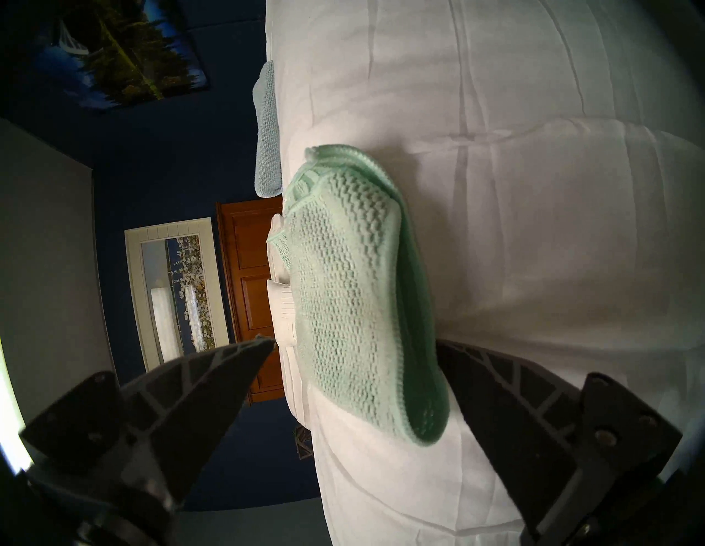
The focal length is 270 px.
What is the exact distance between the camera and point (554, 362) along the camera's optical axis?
0.345 feet

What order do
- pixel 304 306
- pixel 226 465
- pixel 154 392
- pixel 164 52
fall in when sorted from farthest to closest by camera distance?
pixel 226 465
pixel 164 52
pixel 304 306
pixel 154 392

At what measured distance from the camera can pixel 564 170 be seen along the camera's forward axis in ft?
0.31

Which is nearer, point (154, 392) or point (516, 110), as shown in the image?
point (154, 392)

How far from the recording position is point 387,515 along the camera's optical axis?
0.486 ft

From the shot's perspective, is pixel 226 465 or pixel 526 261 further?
pixel 226 465

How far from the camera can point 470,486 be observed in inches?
4.50

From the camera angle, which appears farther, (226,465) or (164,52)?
(226,465)

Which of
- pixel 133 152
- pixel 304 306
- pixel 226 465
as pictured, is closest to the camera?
pixel 304 306

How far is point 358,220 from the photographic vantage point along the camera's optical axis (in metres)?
0.11

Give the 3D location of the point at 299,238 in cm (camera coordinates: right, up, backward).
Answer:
(-3.2, 2.1, -17.0)

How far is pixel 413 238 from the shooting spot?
0.10 m

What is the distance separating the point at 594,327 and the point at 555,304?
0.02 meters

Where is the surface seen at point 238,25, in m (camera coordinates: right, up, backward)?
(-0.517, 1.132, -1.015)

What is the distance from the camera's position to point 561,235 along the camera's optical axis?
0.10 metres

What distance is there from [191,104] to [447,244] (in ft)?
6.58

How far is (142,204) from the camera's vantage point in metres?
1.98

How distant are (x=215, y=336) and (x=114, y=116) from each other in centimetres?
174.1

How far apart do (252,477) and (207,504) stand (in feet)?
1.97

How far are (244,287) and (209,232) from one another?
543 millimetres

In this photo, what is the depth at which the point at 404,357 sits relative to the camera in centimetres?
10.3

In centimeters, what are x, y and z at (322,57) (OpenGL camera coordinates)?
(-1.6, 12.0, -13.7)

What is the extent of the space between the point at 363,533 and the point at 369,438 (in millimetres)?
102
